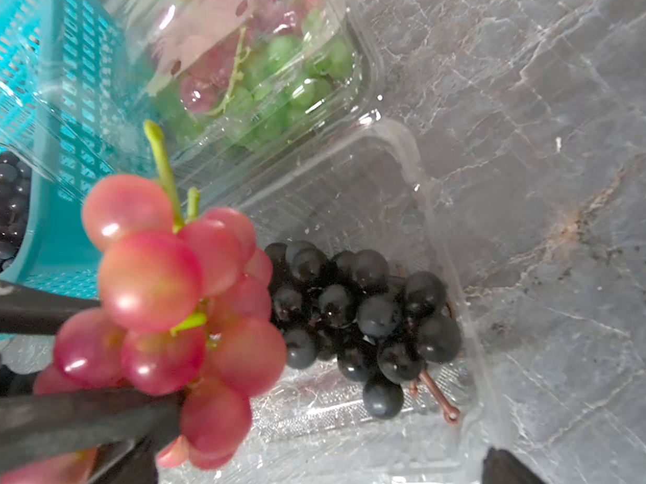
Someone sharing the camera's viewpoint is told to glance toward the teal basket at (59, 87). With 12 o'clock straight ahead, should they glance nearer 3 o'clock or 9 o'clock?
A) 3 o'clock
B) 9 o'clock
B)
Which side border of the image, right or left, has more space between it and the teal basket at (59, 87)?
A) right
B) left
A)
